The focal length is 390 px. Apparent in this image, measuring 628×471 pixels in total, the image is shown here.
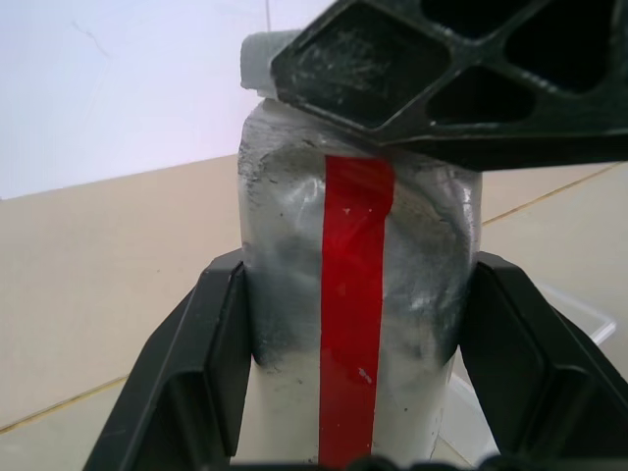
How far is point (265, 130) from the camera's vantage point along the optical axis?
0.070 meters

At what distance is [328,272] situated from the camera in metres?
0.071

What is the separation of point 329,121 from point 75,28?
1.858ft

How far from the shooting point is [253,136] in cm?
7.1

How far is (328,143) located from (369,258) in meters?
0.021

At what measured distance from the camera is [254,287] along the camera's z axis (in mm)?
81

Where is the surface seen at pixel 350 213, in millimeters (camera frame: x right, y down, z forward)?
(6, -4, 67)

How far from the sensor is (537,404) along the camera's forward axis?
63mm

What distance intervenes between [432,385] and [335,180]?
51 millimetres

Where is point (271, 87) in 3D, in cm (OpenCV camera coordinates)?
(-0.7, -2.5, 6.6)

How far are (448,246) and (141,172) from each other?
59.2 cm

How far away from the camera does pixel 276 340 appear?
8.2 centimetres

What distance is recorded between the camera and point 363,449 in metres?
0.085

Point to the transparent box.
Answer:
(578,313)

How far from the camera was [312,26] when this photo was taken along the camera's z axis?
5.8 centimetres

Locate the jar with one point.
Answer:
[357, 245]
